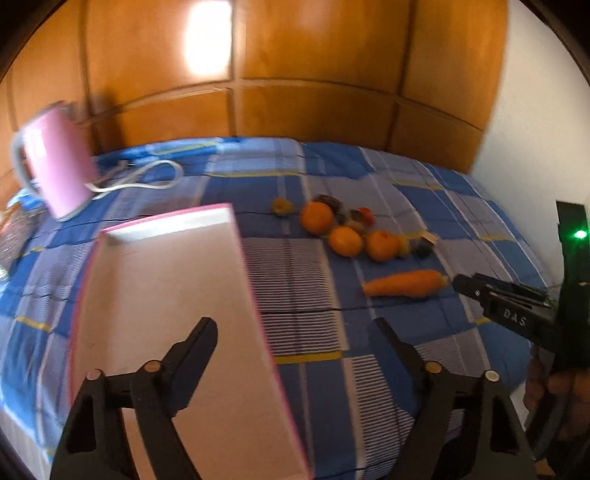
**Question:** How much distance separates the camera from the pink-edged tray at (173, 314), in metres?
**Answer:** Roughly 0.191 m

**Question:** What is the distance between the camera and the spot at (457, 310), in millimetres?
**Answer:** Roughly 214 mm

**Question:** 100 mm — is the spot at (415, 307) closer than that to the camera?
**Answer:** No

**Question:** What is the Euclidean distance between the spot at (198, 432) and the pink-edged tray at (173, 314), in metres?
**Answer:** Roughly 0.112 m

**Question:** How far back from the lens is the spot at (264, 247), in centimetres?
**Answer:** Roughly 26.4 cm

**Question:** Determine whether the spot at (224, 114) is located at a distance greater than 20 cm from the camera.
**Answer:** Yes

